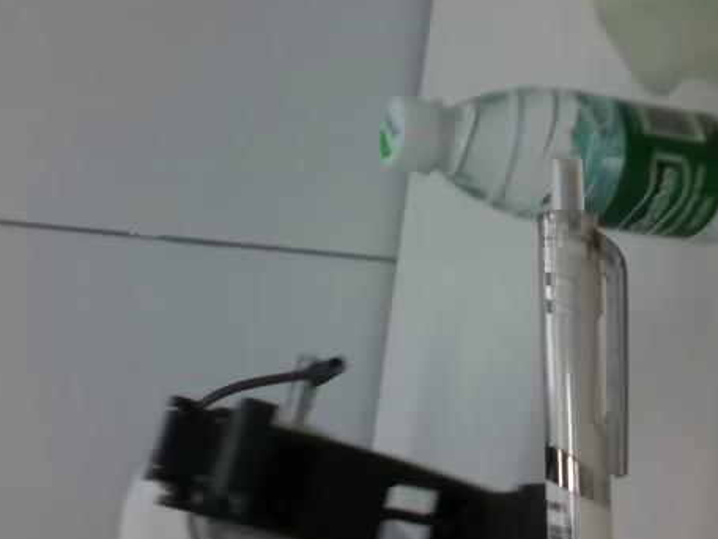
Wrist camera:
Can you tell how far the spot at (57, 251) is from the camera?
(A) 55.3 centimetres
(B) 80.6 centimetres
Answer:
B
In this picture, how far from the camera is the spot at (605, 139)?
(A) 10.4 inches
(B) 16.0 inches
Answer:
B
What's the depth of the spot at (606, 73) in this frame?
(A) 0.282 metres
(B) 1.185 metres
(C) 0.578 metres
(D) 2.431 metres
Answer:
C
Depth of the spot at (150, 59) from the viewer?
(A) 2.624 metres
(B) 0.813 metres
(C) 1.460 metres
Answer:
B
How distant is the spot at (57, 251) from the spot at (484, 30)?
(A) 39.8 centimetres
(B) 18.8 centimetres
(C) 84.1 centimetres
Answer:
A
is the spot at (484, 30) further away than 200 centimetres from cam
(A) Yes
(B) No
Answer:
B
